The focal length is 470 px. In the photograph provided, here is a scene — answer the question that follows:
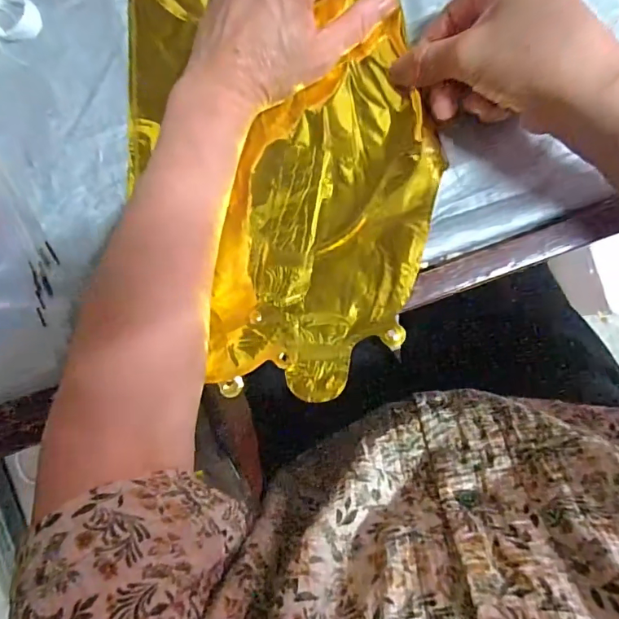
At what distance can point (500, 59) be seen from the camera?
260 mm

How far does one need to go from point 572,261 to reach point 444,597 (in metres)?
0.861

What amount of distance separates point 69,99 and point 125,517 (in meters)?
0.299

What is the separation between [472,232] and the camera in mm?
322

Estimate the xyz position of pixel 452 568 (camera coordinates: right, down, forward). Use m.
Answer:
(0.067, 0.123, 0.223)

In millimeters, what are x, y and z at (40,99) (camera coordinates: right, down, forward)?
(-201, -157, 340)

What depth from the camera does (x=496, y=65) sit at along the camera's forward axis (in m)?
0.262

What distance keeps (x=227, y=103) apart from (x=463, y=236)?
0.581ft

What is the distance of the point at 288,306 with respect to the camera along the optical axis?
1.043 feet

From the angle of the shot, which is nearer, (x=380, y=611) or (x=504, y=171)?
(x=380, y=611)

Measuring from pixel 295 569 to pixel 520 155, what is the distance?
11.38 inches

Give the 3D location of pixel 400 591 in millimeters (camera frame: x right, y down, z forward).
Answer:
(41, 130, 214)

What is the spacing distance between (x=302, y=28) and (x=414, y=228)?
14.6cm

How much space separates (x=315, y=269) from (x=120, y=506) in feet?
0.621

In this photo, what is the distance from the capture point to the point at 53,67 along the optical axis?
0.341 metres

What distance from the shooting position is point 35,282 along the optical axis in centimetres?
33.0

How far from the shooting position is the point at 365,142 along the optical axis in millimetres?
329

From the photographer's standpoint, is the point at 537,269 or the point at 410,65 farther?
the point at 537,269

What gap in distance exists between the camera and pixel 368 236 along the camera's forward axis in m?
0.323

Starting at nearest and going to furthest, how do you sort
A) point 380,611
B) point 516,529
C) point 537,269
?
point 380,611
point 516,529
point 537,269

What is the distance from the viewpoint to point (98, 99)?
0.340 meters

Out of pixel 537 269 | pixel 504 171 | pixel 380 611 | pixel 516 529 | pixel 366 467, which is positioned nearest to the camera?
pixel 380 611
